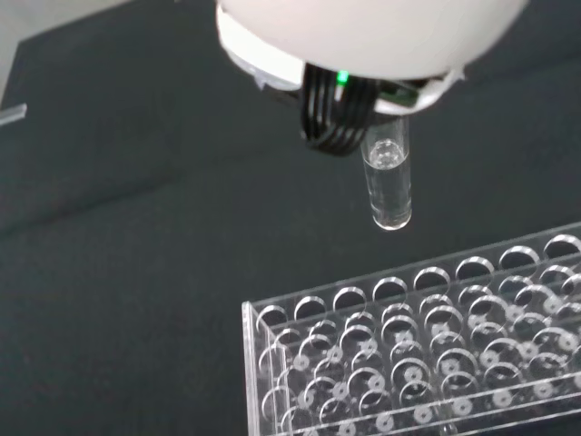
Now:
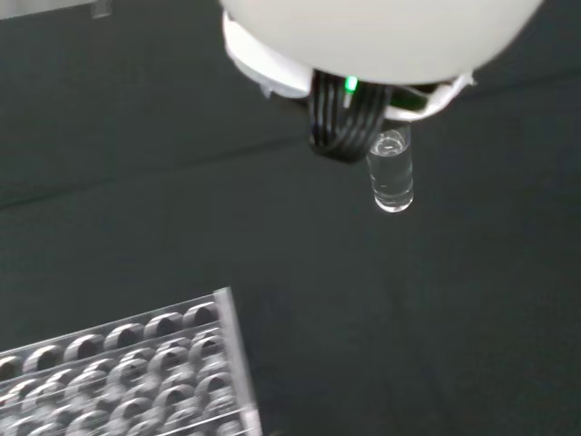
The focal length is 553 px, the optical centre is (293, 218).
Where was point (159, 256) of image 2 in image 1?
[522, 171]
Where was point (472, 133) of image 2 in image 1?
out of view
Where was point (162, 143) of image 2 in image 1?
[494, 49]
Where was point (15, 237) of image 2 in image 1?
[357, 156]
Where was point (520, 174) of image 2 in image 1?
out of view
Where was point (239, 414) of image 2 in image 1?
out of view
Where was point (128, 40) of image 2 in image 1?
out of view
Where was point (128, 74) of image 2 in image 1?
out of view
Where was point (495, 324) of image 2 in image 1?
out of view
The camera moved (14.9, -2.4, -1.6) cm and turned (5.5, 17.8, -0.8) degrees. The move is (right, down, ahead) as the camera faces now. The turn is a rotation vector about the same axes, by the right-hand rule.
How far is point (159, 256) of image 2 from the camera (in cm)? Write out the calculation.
In image 1: (522, 171)
Lens distortion: small
Without the rotation = (522, 171) rotated by (-5.5, -17.8, 0.8) degrees = (338, 228)
Parallax in x = 338 - 159 = 179 px
Pixels from centre = 338 - 293 = 45 px
Depth = (focal length * move right - pixels from centre * move ahead) / parallax = (553 * 14.9 - 45 * (-1.6)) / 179 = (8239.7 - (-72)) / 179 = 8311.7 / 179 = 46.4 cm
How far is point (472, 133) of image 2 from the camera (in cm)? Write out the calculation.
In image 1: out of view, so can't triangulate
Depth: about 55.1 cm
